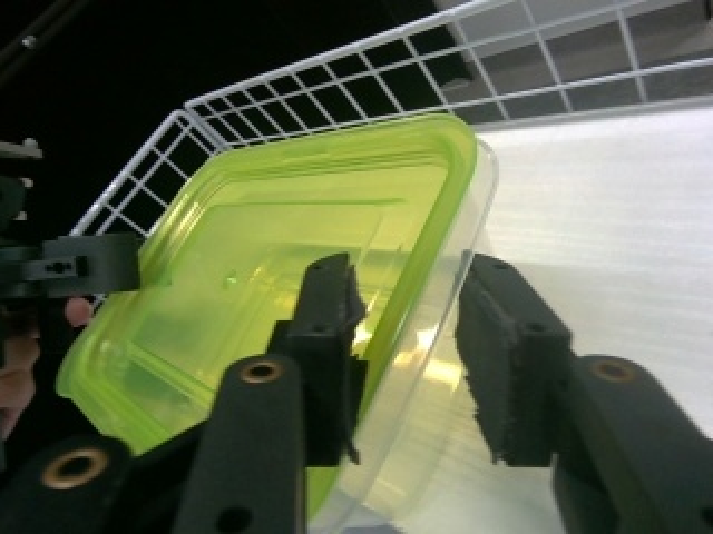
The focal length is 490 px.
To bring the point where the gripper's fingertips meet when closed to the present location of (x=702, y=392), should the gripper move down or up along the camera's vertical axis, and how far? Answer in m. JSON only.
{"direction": "down", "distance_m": 0.023}

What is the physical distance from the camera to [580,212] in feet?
0.528

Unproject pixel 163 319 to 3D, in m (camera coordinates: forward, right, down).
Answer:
(0.217, -0.086, 0.023)

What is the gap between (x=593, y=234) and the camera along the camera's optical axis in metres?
0.153

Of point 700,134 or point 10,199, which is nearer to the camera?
point 700,134

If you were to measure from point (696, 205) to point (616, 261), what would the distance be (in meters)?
0.027

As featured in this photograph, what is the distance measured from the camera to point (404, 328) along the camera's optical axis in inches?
3.96

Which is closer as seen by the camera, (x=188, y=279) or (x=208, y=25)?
(x=188, y=279)

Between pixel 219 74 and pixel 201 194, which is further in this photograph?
pixel 219 74

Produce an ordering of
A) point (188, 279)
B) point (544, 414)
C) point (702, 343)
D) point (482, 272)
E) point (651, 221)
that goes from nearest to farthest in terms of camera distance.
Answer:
point (544, 414) < point (482, 272) < point (702, 343) < point (651, 221) < point (188, 279)

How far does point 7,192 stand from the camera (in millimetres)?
256

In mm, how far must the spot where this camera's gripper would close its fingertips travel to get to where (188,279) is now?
142

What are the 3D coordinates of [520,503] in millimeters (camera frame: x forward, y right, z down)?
(122, 42, 60)

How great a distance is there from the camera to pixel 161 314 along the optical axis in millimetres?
219

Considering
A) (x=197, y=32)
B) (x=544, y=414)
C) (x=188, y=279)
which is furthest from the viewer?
(x=197, y=32)

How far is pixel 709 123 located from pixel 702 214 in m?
0.036

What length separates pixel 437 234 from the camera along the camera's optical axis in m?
0.114

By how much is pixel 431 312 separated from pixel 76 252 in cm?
15.8

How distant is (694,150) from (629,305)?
0.186ft

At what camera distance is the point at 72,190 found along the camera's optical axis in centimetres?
102.7

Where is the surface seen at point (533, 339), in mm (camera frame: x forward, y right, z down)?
(71, 26, 11)

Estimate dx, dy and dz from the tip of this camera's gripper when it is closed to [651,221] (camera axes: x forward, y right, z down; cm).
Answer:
(3.1, 7.8, -2.0)

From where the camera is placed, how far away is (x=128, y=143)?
107.6cm

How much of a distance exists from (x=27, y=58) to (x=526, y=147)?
3.533 feet

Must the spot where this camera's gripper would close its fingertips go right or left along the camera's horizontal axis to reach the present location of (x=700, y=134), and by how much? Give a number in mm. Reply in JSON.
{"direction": "right", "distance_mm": 97}

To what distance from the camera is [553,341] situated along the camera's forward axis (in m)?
0.071

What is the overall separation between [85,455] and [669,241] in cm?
14.9
